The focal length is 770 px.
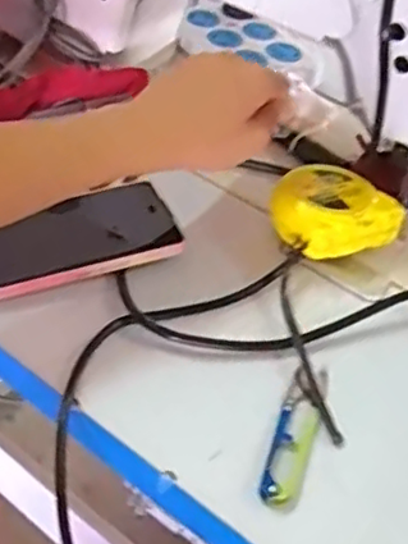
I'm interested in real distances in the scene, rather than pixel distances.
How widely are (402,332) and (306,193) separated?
0.113 metres

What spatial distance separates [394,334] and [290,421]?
0.349 feet

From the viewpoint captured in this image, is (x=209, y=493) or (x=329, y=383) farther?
(x=329, y=383)

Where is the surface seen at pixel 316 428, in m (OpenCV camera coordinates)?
(0.065, 0.090, 0.466)

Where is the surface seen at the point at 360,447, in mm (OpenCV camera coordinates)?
(90, 100, 464)

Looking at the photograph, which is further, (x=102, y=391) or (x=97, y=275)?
(x=97, y=275)

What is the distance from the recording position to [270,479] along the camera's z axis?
43.2 cm

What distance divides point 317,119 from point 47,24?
0.252 meters

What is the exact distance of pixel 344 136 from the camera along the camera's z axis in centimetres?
68.5

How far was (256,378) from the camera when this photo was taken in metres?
0.487

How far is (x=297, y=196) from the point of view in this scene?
1.778 ft

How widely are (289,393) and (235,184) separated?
0.696 feet

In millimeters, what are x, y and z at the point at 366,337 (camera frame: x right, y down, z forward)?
(106, 42, 518)

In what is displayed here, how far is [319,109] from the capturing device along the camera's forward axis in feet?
2.219

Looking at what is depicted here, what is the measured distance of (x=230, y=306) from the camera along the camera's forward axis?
1.718ft

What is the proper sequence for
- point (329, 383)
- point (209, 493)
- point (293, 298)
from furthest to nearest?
point (293, 298), point (329, 383), point (209, 493)

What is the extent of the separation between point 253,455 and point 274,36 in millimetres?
447

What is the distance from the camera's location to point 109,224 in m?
0.819

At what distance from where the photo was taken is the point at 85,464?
1215mm

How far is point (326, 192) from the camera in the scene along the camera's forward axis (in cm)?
54.7

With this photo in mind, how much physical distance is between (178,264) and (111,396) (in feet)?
0.414

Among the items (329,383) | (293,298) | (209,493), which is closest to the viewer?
(209,493)

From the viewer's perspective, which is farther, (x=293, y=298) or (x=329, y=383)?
(x=293, y=298)
